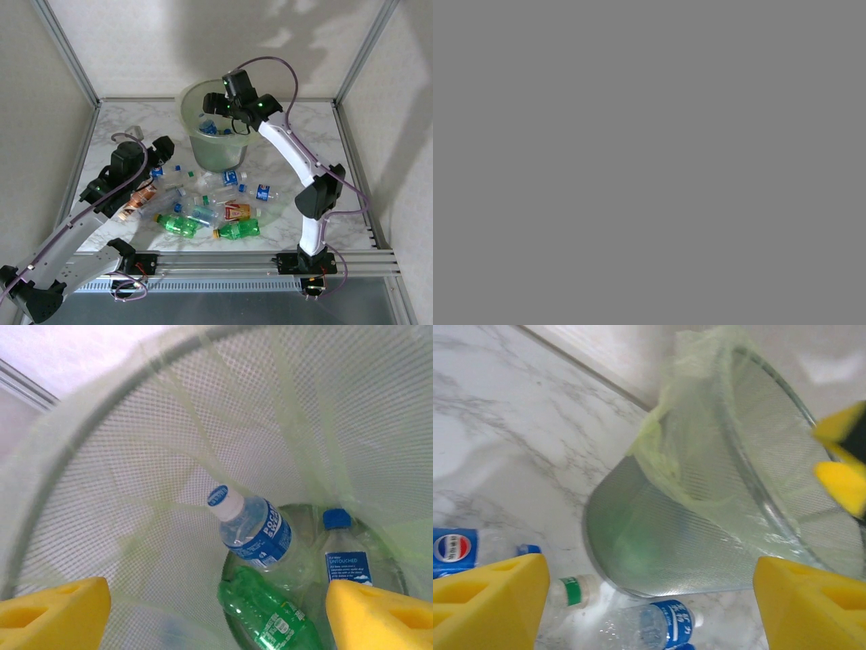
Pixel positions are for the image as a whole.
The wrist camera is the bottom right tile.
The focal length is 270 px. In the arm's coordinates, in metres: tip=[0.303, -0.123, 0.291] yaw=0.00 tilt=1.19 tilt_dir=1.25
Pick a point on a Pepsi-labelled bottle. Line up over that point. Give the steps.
Pepsi-labelled bottle: pixel (460, 547)
Spot straight below the gripper: (489, 619)
Gap right in the image: about -0.053 m
Gap up in the image: about 0.054 m
Image right, in the arm's axes = (cos(yaw), sin(yaw)) = (cos(0.00), sin(0.00)) = (1.000, 0.000)
Image up, in the arm's axes = (-sin(yaw), cos(yaw)) = (0.000, 1.000)
Move = gap right * image right + gap up * image up = -0.053 * (1.000, 0.000) + 0.054 * (0.000, 1.000) = (-0.053, 0.054) m
Goal = tip + move = (0.303, -0.123) + (-0.053, 0.054) = (0.250, -0.069) m
Distance to move = sqrt((-0.053)^2 + 0.054^2) = 0.076 m
Already lined up (within 0.02 m)? 0.076 >= 0.02, so no
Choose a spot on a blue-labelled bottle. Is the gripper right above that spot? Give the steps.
Blue-labelled bottle: pixel (659, 626)
Spot straight below the gripper: (489, 619)
Gap right in the image: about 0.194 m
Gap up in the image: about 0.004 m
Image right, in the arm's axes = (cos(yaw), sin(yaw)) = (cos(0.00), sin(0.00)) = (1.000, 0.000)
Image up, in the arm's axes = (-sin(yaw), cos(yaw)) = (0.000, 1.000)
Move = gap right * image right + gap up * image up = 0.194 * (1.000, 0.000) + 0.004 * (0.000, 1.000) = (0.194, 0.004) m
Goal = tip + move = (0.303, -0.123) + (0.194, 0.004) = (0.497, -0.119) m
Distance to move = sqrt(0.194^2 + 0.004^2) = 0.194 m
Lined up (within 0.02 m)? 0.194 >= 0.02, so no
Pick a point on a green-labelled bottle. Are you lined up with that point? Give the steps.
Green-labelled bottle: pixel (569, 592)
Spot straight below the gripper: (489, 619)
Gap right in the image: about 0.066 m
Gap up in the image: about 0.031 m
Image right, in the arm's axes = (cos(yaw), sin(yaw)) = (cos(0.00), sin(0.00)) = (1.000, 0.000)
Image up, in the arm's axes = (-sin(yaw), cos(yaw)) = (0.000, 1.000)
Move = gap right * image right + gap up * image up = 0.066 * (1.000, 0.000) + 0.031 * (0.000, 1.000) = (0.066, 0.031) m
Goal = tip + move = (0.303, -0.123) + (0.066, 0.031) = (0.369, -0.092) m
Distance to move = sqrt(0.066^2 + 0.031^2) = 0.073 m
Lined up (within 0.02 m)? 0.073 >= 0.02, so no
